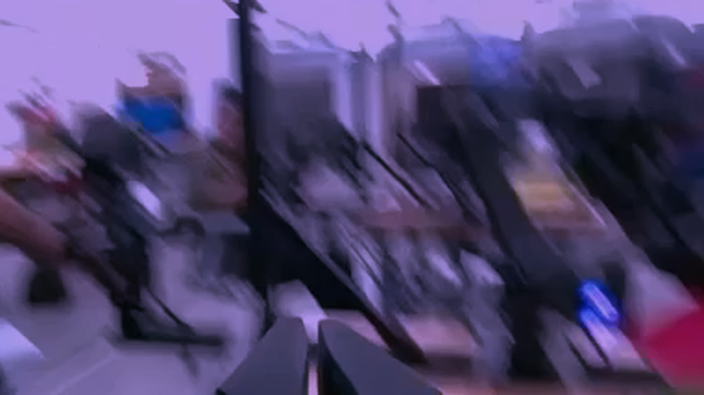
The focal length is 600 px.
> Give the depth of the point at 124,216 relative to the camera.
About 0.89 meters
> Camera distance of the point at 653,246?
About 0.57 meters
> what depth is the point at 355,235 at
About 2.27 meters
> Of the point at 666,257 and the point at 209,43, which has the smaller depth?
The point at 666,257
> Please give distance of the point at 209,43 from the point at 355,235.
About 2.23 meters
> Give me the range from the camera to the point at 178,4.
About 3.84 meters
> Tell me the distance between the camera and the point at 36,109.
About 3.77 meters
